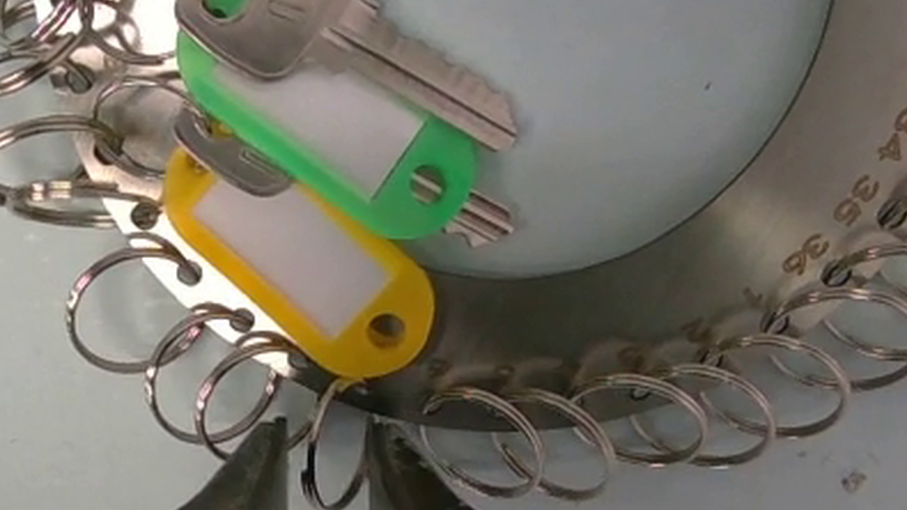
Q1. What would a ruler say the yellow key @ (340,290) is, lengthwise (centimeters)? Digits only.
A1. 4.1

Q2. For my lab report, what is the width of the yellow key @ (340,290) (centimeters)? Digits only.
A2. 2.0

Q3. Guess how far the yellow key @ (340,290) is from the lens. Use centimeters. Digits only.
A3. 14.2

